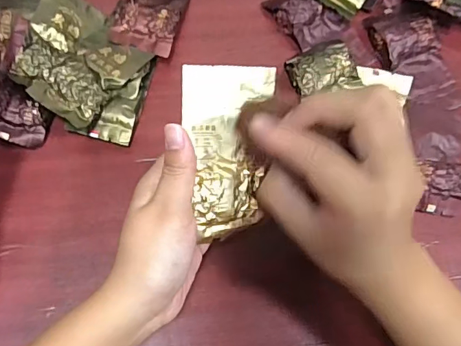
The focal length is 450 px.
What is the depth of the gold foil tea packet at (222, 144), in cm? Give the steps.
Opposite edges: (218, 65), (218, 239)
True size ≈ 11.2 cm
Size in the image = 239 - 65 = 174 px
Distance from the camera = focal length · true size / size in the image = 450 · 11.2 / 174 = 29.0 cm
